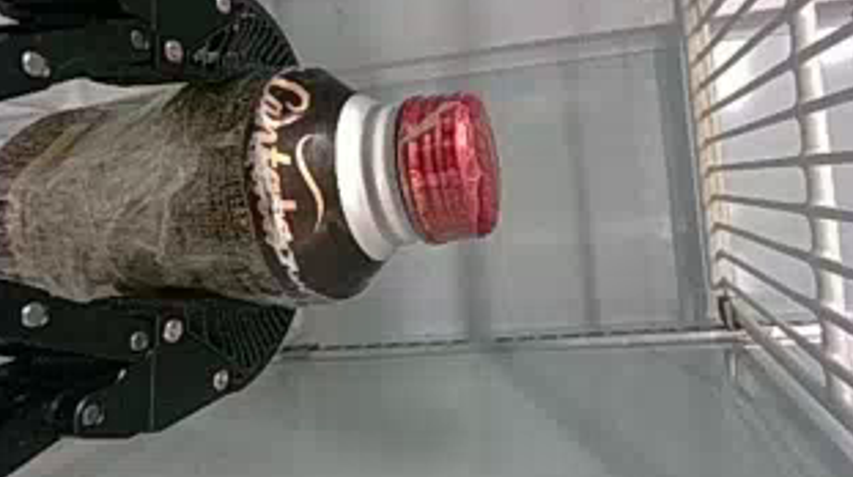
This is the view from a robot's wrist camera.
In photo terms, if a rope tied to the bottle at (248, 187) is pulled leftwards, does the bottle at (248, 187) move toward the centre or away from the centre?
away from the centre

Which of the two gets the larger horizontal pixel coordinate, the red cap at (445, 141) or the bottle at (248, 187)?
the red cap

